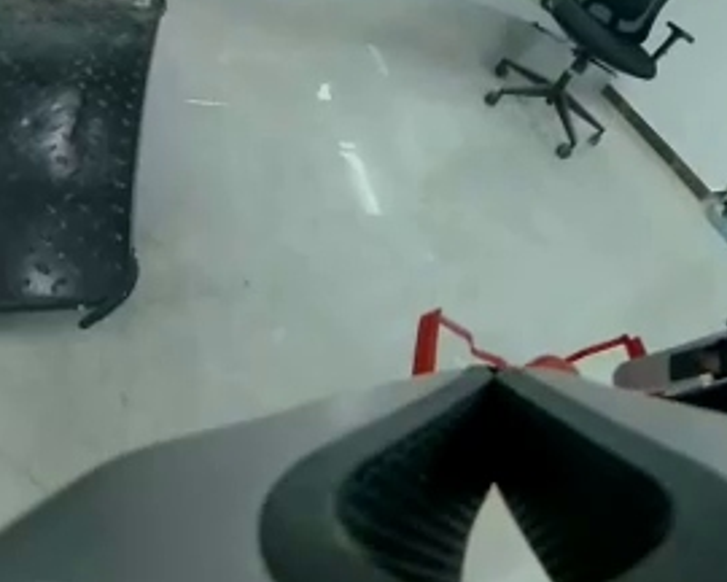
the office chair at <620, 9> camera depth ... 124.4 cm.
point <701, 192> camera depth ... 174.3 cm.
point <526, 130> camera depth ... 150.5 cm.
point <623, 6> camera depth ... 123.3 cm.
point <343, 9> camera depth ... 137.8 cm.
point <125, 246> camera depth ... 61.7 cm.
